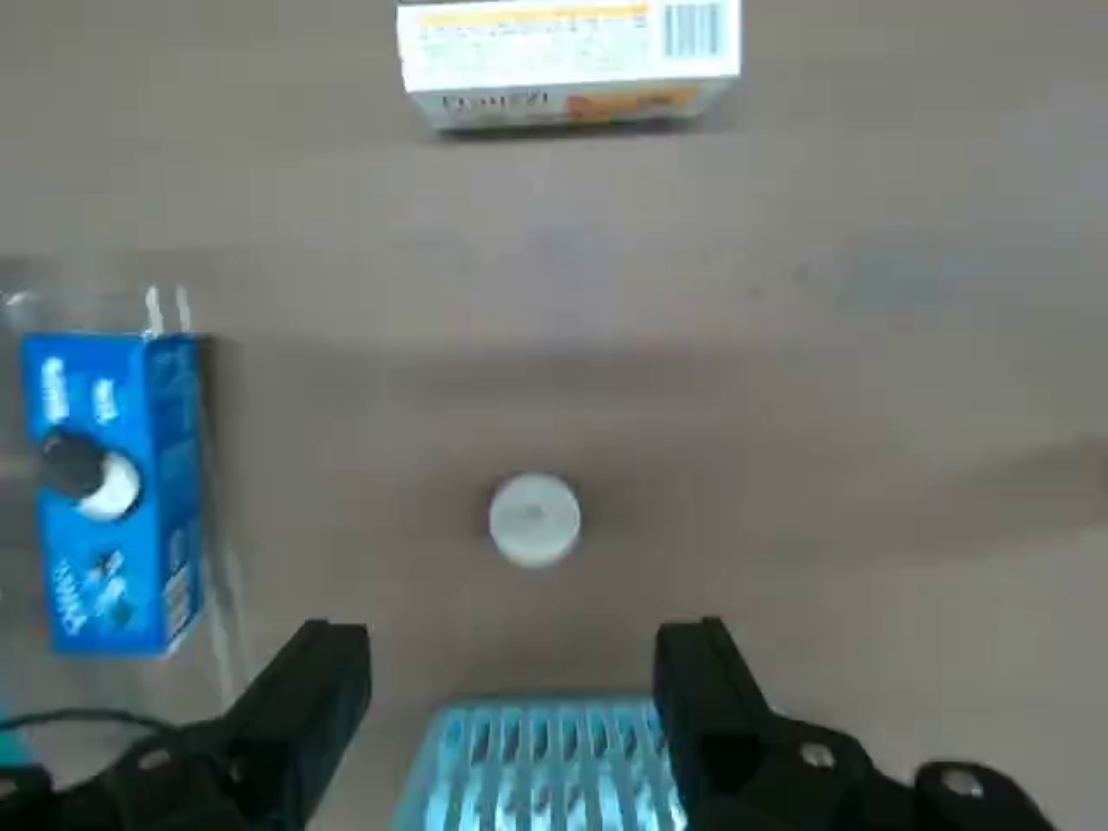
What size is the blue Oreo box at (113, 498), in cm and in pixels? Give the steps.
Real span ≈ 17.8 cm
Edge pixels: (108, 335), (119, 655)
Span in the image = √((119 − 108)² + (655 − 335)²) = 320 px
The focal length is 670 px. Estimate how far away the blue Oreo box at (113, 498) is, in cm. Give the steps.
Depth = focal length × real span / span in the image = 670 × 17.8 / 320 = 37.3 cm
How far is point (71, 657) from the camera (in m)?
0.460
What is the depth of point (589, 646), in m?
0.470
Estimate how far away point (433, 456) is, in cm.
43.8
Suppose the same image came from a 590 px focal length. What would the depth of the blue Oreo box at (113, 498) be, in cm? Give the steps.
Depth = focal length × real span / span in the image = 590 × 17.8 / 320 = 32.8 cm
